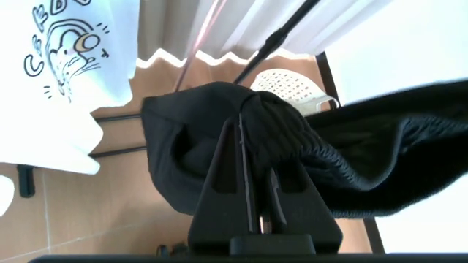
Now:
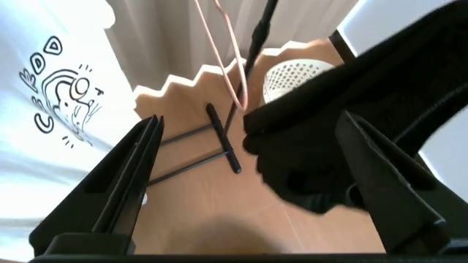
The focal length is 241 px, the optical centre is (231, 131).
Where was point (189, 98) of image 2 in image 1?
[173, 77]
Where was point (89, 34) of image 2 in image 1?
out of view
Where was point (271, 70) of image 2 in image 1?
[261, 73]
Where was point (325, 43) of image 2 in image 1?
[311, 60]
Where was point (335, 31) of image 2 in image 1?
[322, 52]
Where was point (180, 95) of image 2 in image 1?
[165, 72]
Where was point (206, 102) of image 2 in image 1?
[190, 86]
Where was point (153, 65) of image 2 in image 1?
[147, 34]
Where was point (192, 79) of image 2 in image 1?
[181, 60]
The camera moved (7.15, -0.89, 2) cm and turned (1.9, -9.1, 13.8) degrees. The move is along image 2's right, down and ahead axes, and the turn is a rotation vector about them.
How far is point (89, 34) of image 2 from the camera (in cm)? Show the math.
Match in image 1: out of view, so can't triangulate
Estimated depth ~ 45.5 cm
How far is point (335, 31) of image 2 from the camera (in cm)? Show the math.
Match in image 1: (322, 52)
Lens distortion: small
With the camera's turn undone = (322, 52) rotated by (-1.9, 9.1, -13.8) degrees = (344, 30)
Disparity in x = 344 - 335 = 9 px, too small to triangulate
Estimated depth ~ 154.9 cm
